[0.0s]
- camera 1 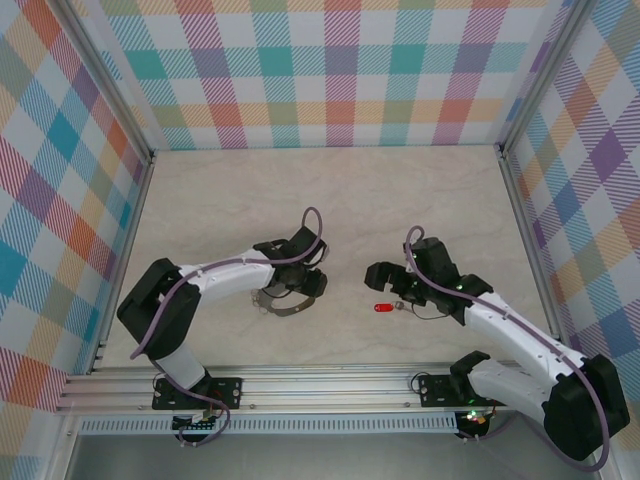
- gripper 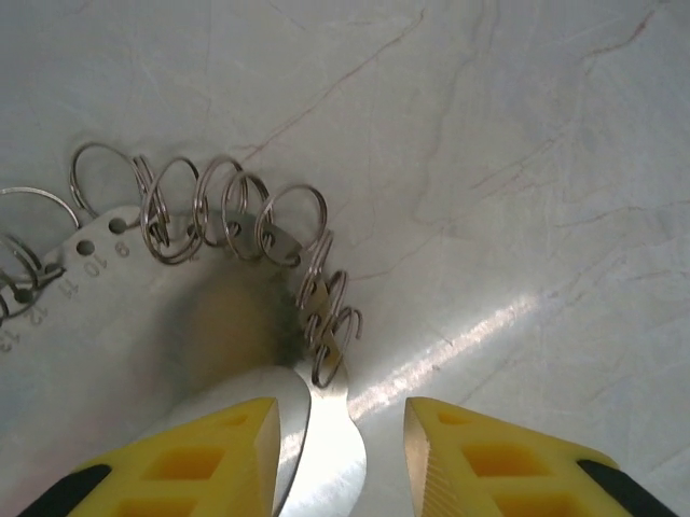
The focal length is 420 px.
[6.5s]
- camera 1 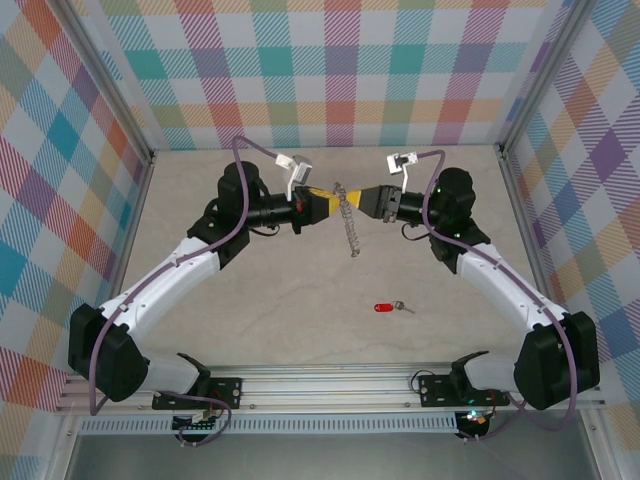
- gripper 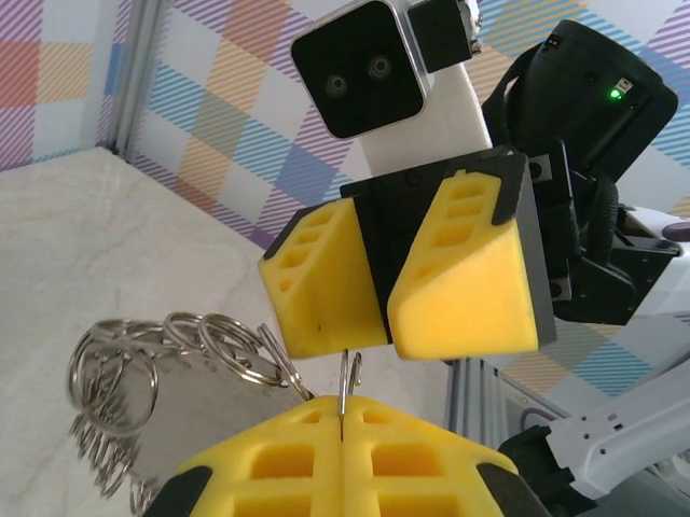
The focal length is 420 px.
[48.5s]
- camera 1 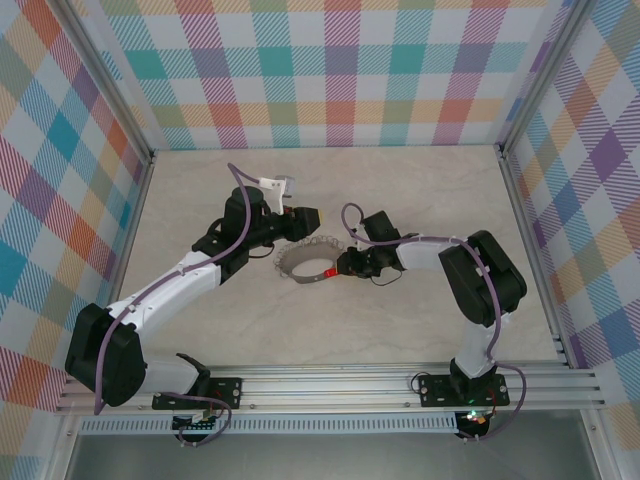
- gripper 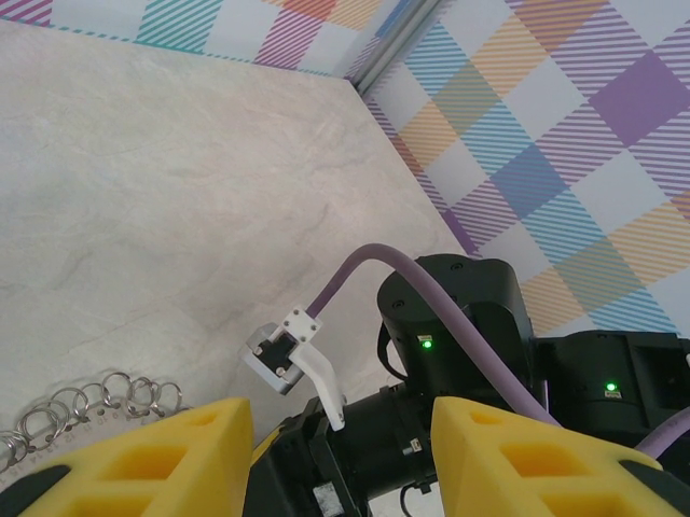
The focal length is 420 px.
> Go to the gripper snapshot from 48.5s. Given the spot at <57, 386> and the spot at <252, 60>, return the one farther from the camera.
The spot at <252, 60>.
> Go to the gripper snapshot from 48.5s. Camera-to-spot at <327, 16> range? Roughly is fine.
63 cm.
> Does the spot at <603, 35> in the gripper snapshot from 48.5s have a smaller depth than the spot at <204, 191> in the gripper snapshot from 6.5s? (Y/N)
Y.
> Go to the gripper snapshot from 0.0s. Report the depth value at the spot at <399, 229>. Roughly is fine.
13 cm.
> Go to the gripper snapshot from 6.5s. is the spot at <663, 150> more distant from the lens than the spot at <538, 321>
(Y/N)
Y.
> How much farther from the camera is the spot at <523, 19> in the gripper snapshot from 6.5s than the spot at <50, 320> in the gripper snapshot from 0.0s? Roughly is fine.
44 cm.
